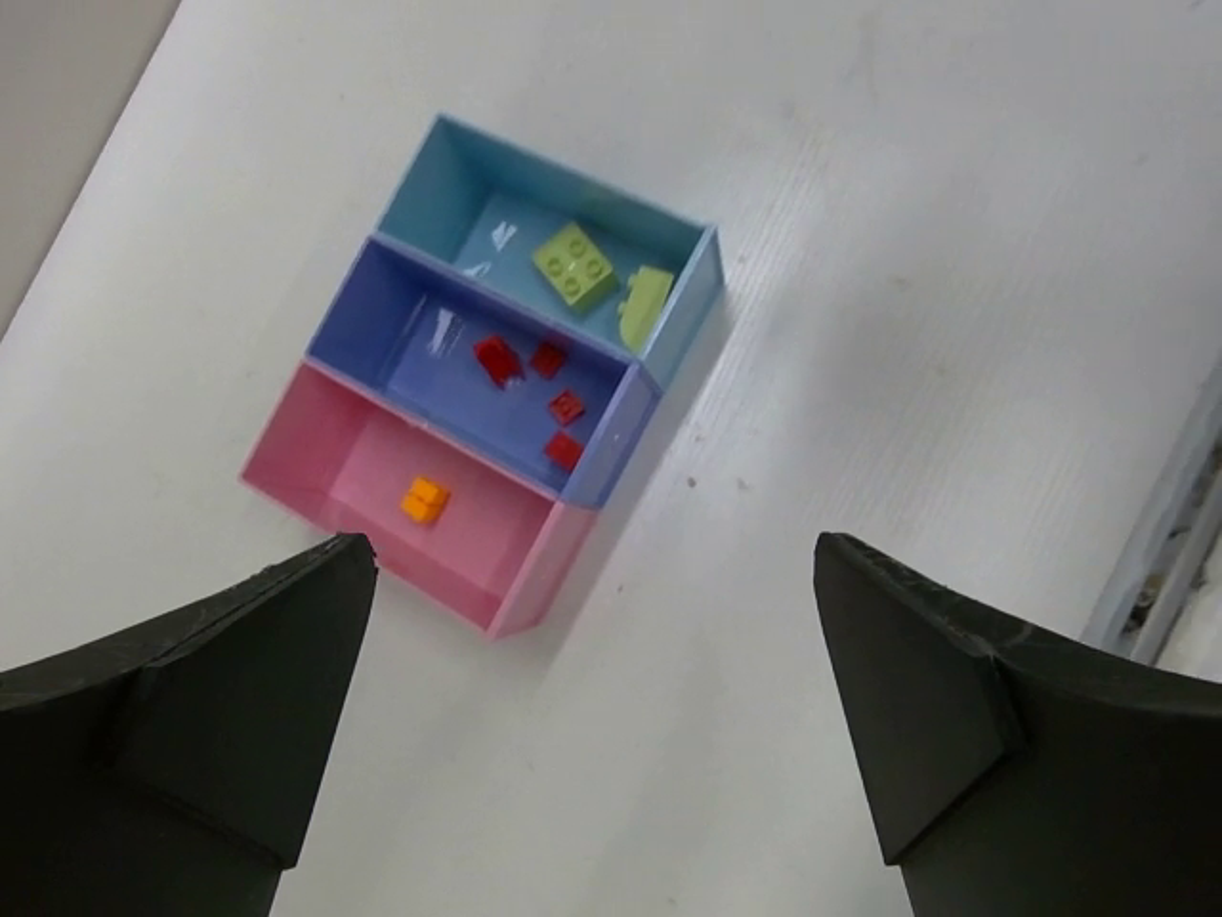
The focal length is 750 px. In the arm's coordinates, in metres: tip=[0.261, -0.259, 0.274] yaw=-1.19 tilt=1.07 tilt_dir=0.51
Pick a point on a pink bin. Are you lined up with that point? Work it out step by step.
Pink bin: pixel (545, 575)
Spot straight below the gripper: (719, 578)
Gap right in the image: about -0.084 m
Gap up in the image: about 0.001 m
Image right, in the arm's axes = (cos(yaw), sin(yaw)) = (cos(-1.19), sin(-1.19)) = (0.372, -0.928)
Image up, in the arm's axes = (-sin(yaw), cos(yaw)) = (0.928, 0.372)
Move = gap right * image right + gap up * image up = -0.084 * (0.372, -0.928) + 0.001 * (0.928, 0.372) = (-0.030, 0.078) m
Target = tip + move = (0.261, -0.259) + (-0.030, 0.078) = (0.231, -0.181) m
Length of the move = sqrt((-0.030)^2 + 0.078^2) = 0.084 m
Lined up (within 0.02 m)? 0.084 >= 0.02, so no
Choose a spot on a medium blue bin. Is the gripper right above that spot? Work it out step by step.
Medium blue bin: pixel (365, 308)
Spot straight below the gripper: (719, 578)
Gap right in the image: about -0.185 m
Gap up in the image: about 0.148 m
Image right, in the arm's axes = (cos(yaw), sin(yaw)) = (cos(-1.19), sin(-1.19)) = (0.372, -0.928)
Image up, in the arm's axes = (-sin(yaw), cos(yaw)) = (0.928, 0.372)
Move = gap right * image right + gap up * image up = -0.185 * (0.372, -0.928) + 0.148 * (0.928, 0.372) = (0.069, 0.227) m
Target = tip + move = (0.261, -0.259) + (0.069, 0.227) = (0.330, -0.032) m
Length of the move = sqrt(0.069^2 + 0.227^2) = 0.237 m
Lined up (within 0.02 m)? 0.237 >= 0.02, so no
